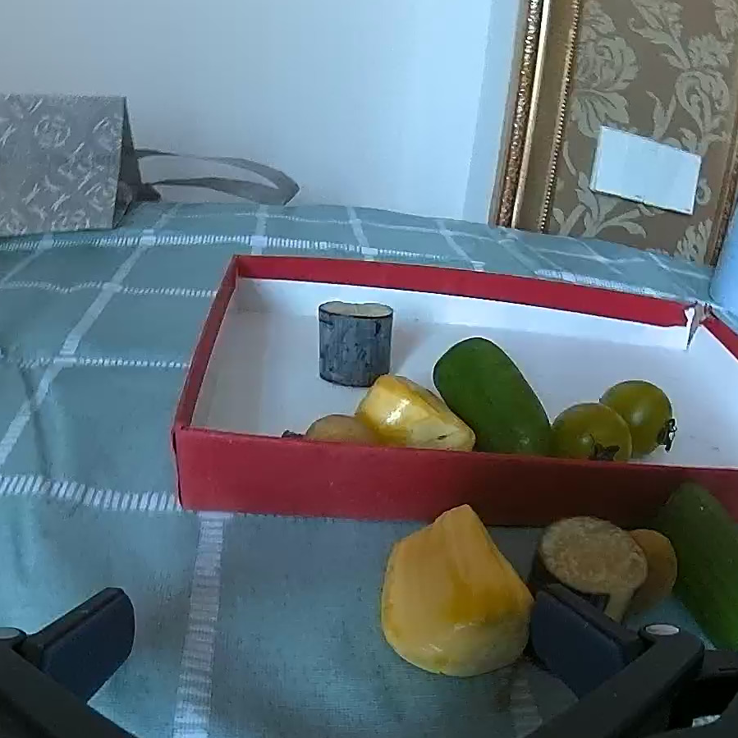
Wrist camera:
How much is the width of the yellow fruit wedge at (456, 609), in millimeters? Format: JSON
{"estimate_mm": 39}
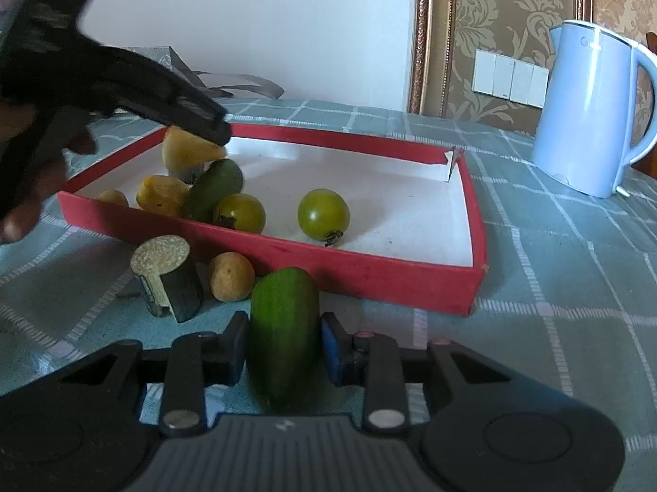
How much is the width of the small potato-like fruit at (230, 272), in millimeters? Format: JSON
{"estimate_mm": 24}
